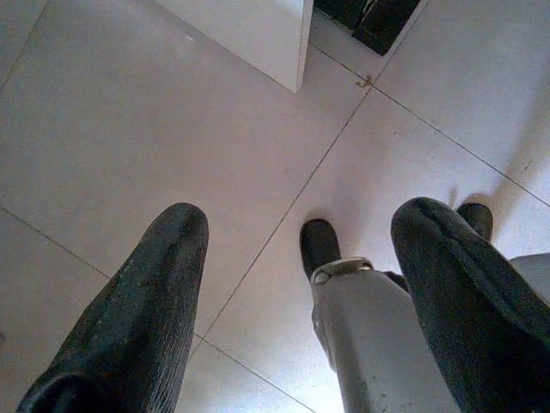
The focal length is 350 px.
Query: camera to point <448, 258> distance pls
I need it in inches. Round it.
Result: The camera is 3 inches from point <448, 258>.
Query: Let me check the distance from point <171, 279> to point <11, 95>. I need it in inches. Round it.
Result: Best guess: 30 inches.
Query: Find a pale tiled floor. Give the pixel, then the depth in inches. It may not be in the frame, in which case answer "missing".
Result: <173, 129>, 24 inches
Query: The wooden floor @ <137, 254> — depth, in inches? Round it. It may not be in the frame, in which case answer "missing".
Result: missing
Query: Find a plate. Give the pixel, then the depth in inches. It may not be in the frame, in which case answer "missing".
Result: missing
